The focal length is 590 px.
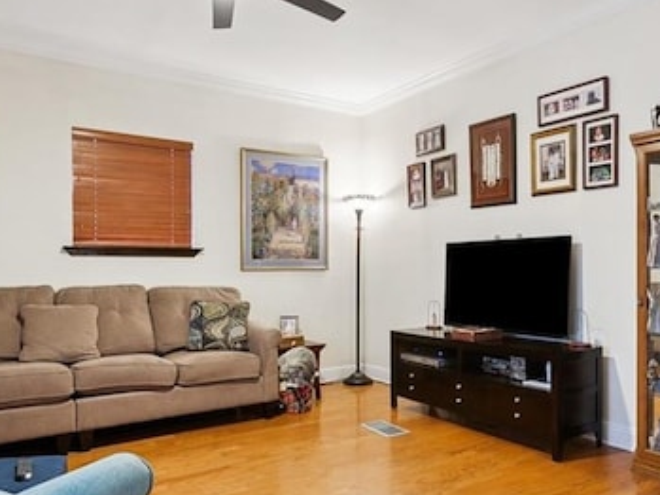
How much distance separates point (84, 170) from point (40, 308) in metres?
1.09

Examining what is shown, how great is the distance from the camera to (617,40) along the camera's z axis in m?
3.37

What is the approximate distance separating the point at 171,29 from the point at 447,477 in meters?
3.27

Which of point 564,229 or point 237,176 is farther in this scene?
point 237,176

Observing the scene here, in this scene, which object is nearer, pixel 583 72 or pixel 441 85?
pixel 583 72

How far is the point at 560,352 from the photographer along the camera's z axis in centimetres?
314

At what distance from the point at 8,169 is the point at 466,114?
10.8ft

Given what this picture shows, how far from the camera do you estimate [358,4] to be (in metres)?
3.58

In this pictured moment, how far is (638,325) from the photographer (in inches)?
117

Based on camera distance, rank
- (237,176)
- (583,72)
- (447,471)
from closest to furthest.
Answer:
1. (447,471)
2. (583,72)
3. (237,176)

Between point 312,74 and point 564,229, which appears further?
point 312,74

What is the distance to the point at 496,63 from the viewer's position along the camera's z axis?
420 cm

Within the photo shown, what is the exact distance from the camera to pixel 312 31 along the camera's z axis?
157 inches

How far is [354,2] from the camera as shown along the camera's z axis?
356 cm

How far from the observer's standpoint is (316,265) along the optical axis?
213 inches

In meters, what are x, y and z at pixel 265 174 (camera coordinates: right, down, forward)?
(-0.54, -0.63, 5.19)

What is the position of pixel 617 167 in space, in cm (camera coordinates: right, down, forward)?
(168, -47, 334)

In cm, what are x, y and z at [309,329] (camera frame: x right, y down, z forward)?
(-18, 75, 539)

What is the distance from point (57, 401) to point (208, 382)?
2.90 ft

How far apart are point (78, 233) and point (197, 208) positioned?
0.91m

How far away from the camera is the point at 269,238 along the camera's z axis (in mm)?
5187

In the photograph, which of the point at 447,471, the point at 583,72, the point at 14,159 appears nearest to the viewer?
the point at 447,471

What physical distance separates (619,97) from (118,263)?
11.9 feet
